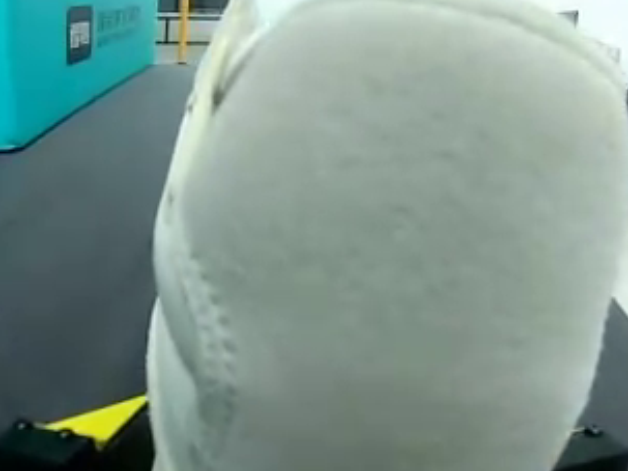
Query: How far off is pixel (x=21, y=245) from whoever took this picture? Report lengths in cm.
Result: About 18.4 centimeters from the camera.
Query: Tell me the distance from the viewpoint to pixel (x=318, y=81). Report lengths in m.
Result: Depth: 0.045 meters.
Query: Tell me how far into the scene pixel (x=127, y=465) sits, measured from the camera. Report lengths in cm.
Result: The depth is 7.6 centimeters.
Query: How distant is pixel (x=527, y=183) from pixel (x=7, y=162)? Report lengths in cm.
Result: It comes to 33.7 centimeters.
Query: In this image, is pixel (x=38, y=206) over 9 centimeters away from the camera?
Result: yes
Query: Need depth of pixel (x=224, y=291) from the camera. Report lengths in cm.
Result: Looks like 5.1 centimeters.
